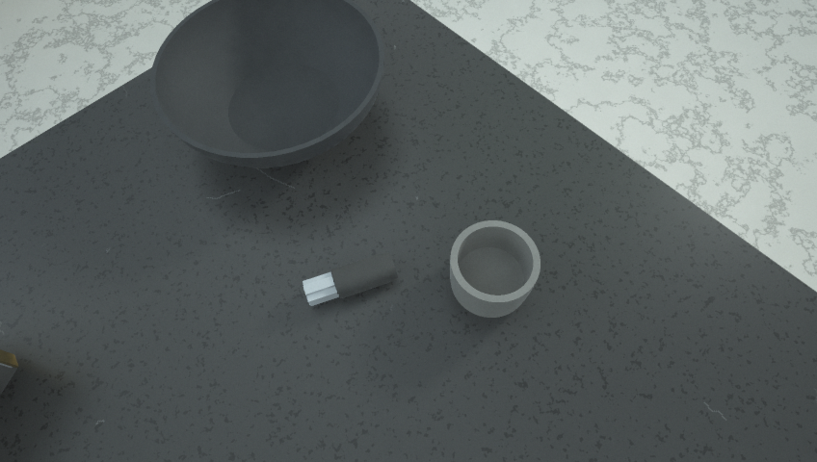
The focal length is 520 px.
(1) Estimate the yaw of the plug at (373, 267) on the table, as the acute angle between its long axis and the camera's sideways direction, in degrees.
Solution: 19
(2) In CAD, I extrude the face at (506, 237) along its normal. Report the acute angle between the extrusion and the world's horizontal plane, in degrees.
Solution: 1
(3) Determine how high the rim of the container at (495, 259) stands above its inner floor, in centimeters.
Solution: 2.2
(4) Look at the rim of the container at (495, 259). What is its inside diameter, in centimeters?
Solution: 3.5
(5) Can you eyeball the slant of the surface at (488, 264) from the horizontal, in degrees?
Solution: 0
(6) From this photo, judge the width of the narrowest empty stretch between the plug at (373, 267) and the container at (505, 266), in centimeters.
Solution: 2.6
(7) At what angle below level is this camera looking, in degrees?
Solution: 63
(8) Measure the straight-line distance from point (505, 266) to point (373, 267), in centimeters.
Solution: 6.7
